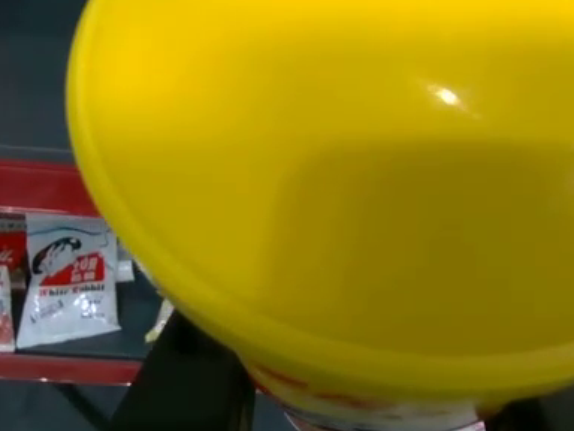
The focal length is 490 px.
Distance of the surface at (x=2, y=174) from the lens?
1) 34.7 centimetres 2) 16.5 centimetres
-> 1
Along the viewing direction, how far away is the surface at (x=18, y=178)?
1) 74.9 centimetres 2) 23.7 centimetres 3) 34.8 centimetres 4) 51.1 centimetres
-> 3
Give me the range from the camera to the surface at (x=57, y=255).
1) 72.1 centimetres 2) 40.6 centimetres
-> 1
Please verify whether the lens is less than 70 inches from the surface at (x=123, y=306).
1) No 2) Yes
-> 2
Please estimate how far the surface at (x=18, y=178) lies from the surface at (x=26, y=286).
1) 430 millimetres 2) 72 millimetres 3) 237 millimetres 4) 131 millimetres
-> 1
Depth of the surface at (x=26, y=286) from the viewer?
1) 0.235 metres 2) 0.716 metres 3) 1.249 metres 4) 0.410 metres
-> 2
